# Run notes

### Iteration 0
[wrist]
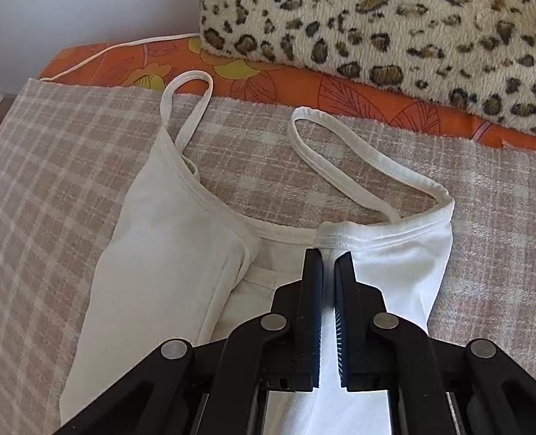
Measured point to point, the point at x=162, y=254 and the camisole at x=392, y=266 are 5.4 inches apart.

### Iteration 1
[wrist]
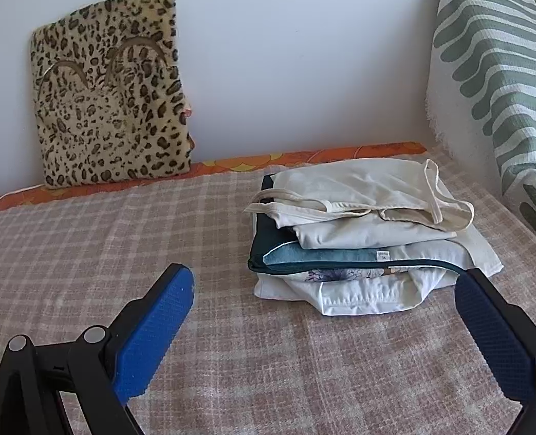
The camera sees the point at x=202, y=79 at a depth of 23.5 inches.
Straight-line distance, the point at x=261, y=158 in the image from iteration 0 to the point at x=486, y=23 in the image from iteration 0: 7.6 inches.
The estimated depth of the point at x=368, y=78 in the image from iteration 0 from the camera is 8.8 inches.
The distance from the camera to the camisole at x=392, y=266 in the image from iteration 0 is 6.4 inches.
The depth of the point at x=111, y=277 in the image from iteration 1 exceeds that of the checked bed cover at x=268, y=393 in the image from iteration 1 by 5.0 inches.
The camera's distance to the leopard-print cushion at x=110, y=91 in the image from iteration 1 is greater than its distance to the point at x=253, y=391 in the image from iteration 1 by 11.2 inches.
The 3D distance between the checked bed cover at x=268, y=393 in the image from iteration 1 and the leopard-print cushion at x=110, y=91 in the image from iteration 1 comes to 22.7 inches.
